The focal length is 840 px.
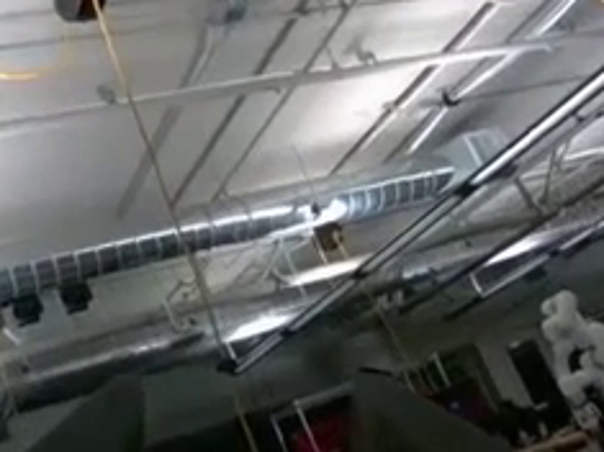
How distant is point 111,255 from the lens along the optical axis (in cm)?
446.5

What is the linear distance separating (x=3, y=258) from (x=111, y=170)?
758mm

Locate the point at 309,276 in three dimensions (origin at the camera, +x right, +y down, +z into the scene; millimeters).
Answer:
(28, 324, 5391)

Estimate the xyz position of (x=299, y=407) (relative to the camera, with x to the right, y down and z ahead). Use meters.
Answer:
(-0.031, 1.117, 5.145)

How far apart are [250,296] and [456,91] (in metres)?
1.739

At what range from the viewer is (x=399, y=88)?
466.2 centimetres

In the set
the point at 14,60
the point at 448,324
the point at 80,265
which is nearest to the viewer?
the point at 14,60

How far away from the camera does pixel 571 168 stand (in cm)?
545.2

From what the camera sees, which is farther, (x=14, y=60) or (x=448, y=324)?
(x=448, y=324)

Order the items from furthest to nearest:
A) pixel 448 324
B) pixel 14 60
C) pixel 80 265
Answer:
pixel 448 324, pixel 80 265, pixel 14 60

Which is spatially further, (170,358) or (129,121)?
(170,358)

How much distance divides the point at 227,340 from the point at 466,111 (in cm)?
200.2

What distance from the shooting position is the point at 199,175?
4.537 m

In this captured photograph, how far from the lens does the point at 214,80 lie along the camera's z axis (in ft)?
12.425

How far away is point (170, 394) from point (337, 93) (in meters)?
2.056

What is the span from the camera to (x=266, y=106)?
4210mm

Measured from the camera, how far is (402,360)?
5454 mm

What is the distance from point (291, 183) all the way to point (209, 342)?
3.670 ft

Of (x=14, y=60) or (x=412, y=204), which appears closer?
(x=14, y=60)

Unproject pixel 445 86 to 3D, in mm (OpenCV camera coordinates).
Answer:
(774, -775, 4891)

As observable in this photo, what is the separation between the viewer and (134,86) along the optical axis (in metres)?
3.557

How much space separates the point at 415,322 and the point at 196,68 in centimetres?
264.6

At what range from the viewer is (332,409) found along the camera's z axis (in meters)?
5.187
